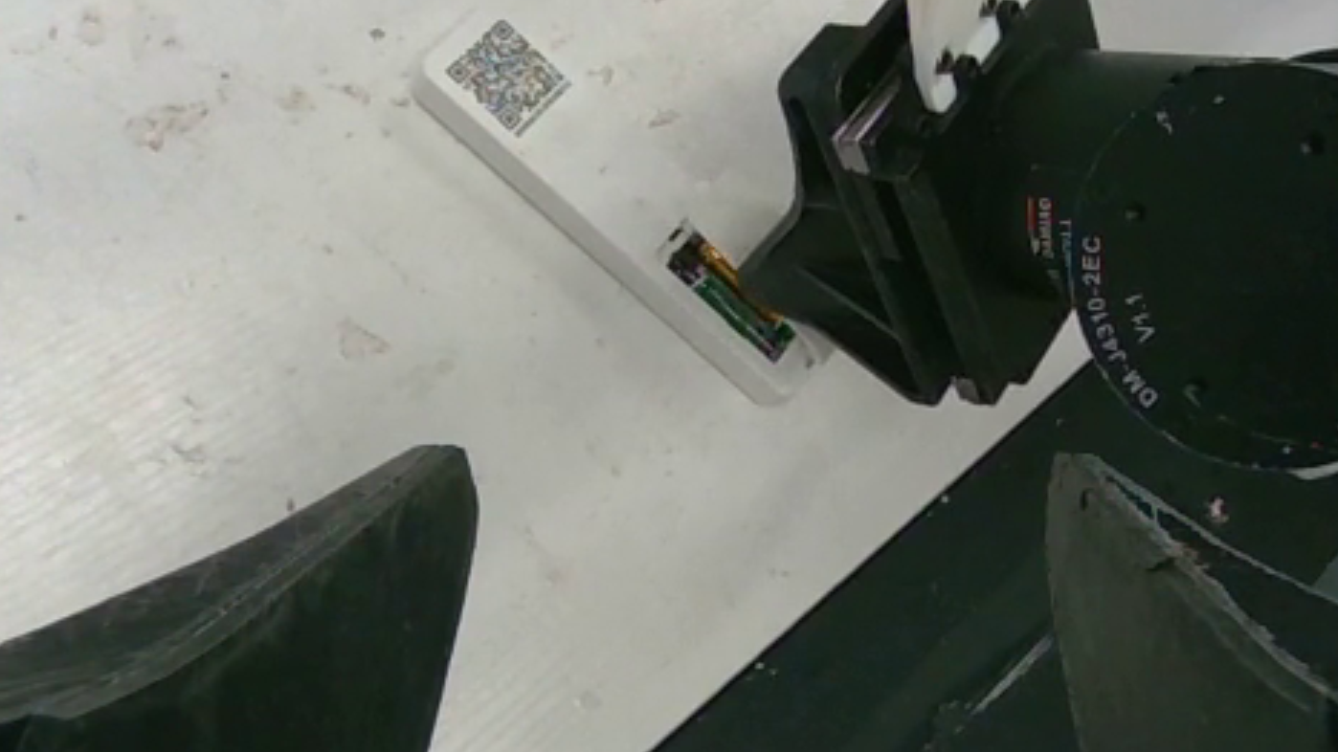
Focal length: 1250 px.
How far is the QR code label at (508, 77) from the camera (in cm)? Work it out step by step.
True span ≈ 2.8 cm
Edge pixels: (473, 45), (545, 111)
Apparent span = sqrt((545 - 473)^2 + (111 - 45)^2) = 98 px
Depth = focal length * true span / apparent span = 1250 * 2.8 / 98 = 35.7 cm
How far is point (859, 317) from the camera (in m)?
0.33
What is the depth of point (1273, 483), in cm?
48.9
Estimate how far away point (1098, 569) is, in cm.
12.2
